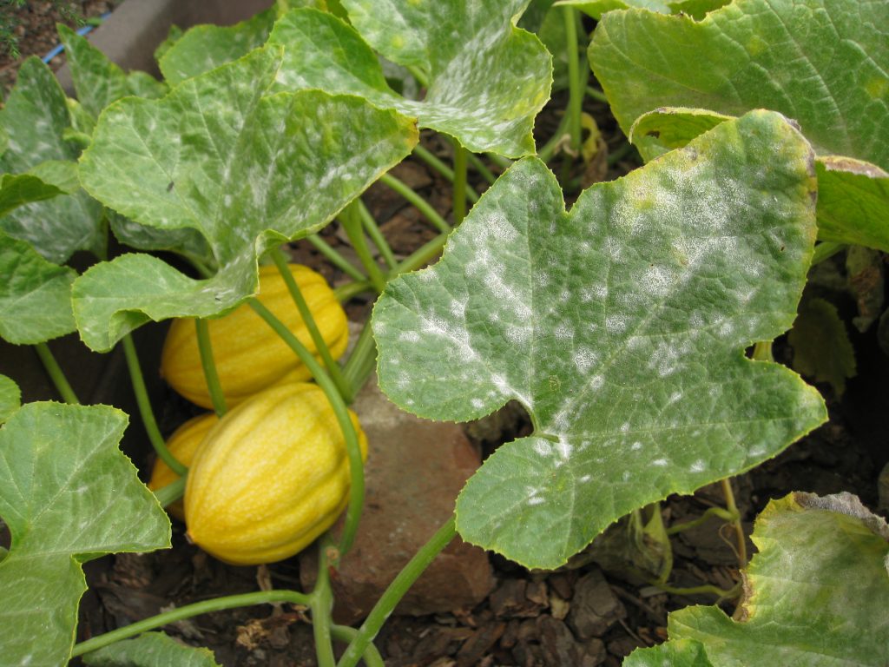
Q: Find how much deeper the gray stone seen at <406, 515> is than pixel <843, 62> in this image. Reply in plain English.
A: Along the optical axis, the gray stone seen at <406, 515> lies beyond pixel <843, 62> by 162 millimetres.
Q: How far are the thick squash stem seen at <339, 416> and the gray stone seen at <406, 515> from each other? Reply in plain English.
A: Taking depth into account, the thick squash stem seen at <339, 416> and the gray stone seen at <406, 515> are 95 millimetres apart.
Q: Kindly provide the distance between the ribbed squash fruit seen at <253, 340> and pixel <129, 495>. Reply in plain English.
A: Straight-line distance, the ribbed squash fruit seen at <253, 340> to pixel <129, 495>: 206 millimetres.
Q: The ribbed squash fruit seen at <253, 340> — depth? Reply in plain English.
A: Measured from the camera, the ribbed squash fruit seen at <253, 340> is 856 millimetres away.
Q: what depth is the thick squash stem seen at <339, 416> at
Reply in plain English.
A: The camera sees the thick squash stem seen at <339, 416> at a depth of 779 millimetres.
